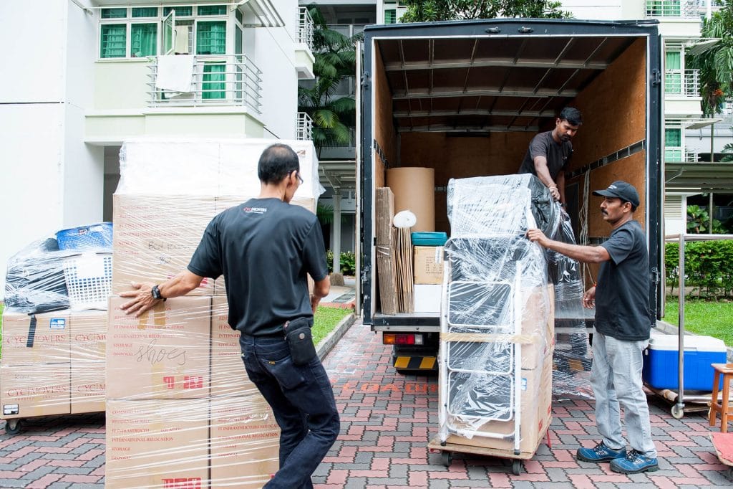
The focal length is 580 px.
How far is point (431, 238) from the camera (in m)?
5.43
